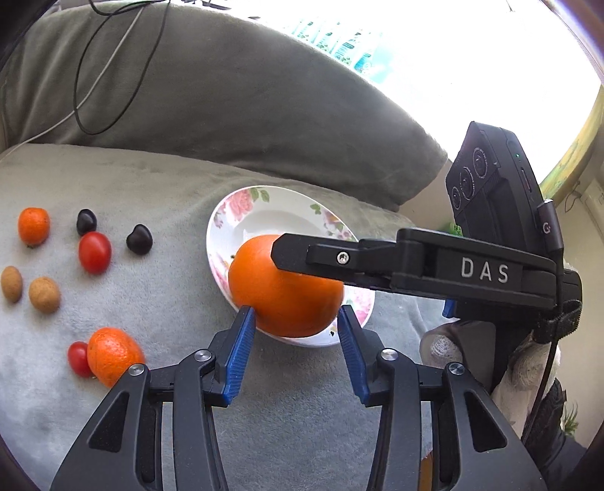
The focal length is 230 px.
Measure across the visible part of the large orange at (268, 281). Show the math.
Actual size ≈ 6.4 cm
Edge pixels: (235, 256), (328, 325)
Apparent size = sqrt((328 - 235)^2 + (325 - 256)^2) = 116 px
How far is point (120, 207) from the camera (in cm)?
17.2
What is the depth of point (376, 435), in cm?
15.7
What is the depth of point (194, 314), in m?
0.160
